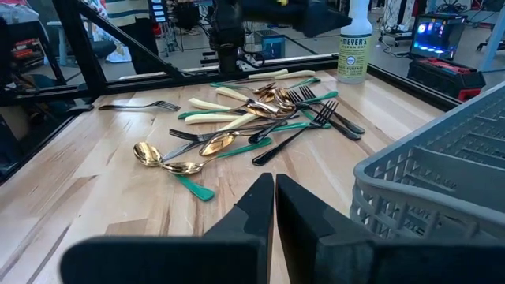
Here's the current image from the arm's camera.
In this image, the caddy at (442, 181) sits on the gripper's right.
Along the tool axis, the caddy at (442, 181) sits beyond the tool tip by 4 centimeters.
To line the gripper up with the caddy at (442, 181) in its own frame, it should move 10 centimeters to the right and 2 centimeters down.
